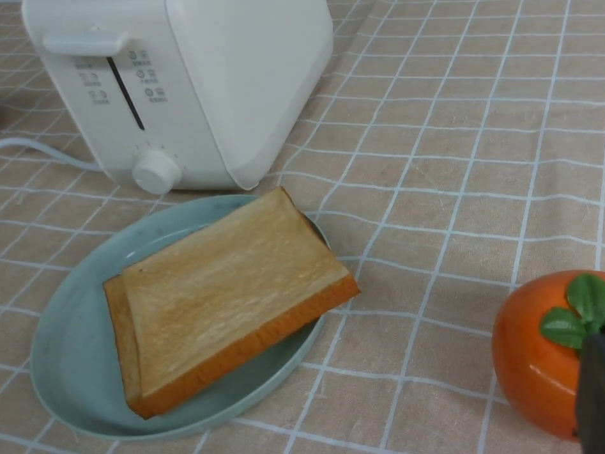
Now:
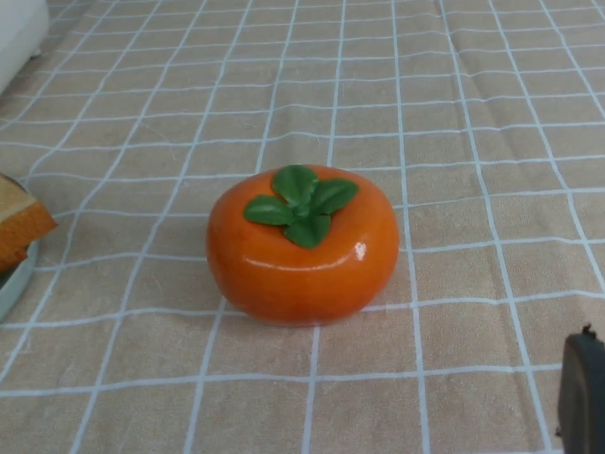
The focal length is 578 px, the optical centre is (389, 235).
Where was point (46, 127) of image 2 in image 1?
[329, 158]
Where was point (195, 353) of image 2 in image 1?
[469, 439]
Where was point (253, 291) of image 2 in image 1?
[542, 408]
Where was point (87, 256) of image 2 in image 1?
[370, 307]
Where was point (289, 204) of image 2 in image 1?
[582, 320]
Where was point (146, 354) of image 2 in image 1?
[424, 428]
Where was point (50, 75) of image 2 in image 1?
[330, 100]
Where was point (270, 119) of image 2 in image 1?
[535, 173]
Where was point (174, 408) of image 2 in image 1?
out of view
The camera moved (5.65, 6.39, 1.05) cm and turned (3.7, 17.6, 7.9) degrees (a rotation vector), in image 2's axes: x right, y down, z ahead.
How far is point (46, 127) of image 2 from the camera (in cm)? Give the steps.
In image 1: (329, 158)
Lens distortion: small
Without the rotation = (329, 158) rotated by (-3.7, -17.6, -7.9) degrees = (130, 214)
Shift in y = 214 - 127 = 87 px
Pixels from centre = 214 - 235 = -21 px
Depth = (focal length * move down - pixels from centre * move ahead) / shift = (578 * 6.39 - (-21) * 1.05) / 87 = (3693.42 - (-22.05)) / 87 = 3715.47 / 87 = 42.7 cm
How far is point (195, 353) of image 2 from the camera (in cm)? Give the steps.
In image 1: (469, 439)
Lens distortion: small
Without the rotation = (469, 439) rotated by (-3.7, -17.6, -7.9) degrees = (321, 481)
Shift in y = 481 - 353 = 128 px
Pixels from centre = 481 - 235 = 246 px
Depth = (focal length * move down - pixels from centre * move ahead) / shift = (578 * 6.39 - 246 * 1.05) / 128 = (3693.42 - 258.3) / 128 = 3435.12 / 128 = 26.8 cm
